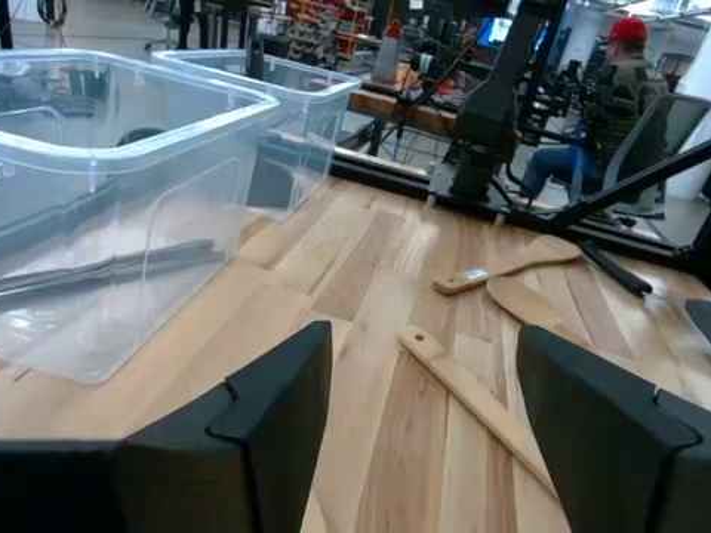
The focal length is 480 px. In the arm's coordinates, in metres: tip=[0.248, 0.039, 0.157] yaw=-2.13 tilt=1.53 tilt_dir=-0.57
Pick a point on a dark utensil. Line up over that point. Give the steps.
Dark utensil: at (71, 274)
Where the gripper would land: below the picture
Error right in the picture ≈ -0.171 m
Error up in the picture ≈ 0.148 m
Picture right, in the arm's axes = (cos(yaw), sin(yaw)) = (cos(-2.13), sin(-2.13)) = (-0.531, -0.848)
Picture up, in the arm's axes = (-sin(yaw), cos(yaw)) = (0.848, -0.531)
Move = error right * picture right + error up * picture up = -0.171 * (-0.531, -0.848) + 0.148 * (0.848, -0.531) = (0.216, 0.066) m
Target = tip + move = (0.248, 0.039) + (0.216, 0.066) = (0.464, 0.105) m
Length of the move = sqrt(0.216^2 + 0.066^2) = 0.226 m
Lined up before the move (within 0.02 m)? 0.226 >= 0.02, so no
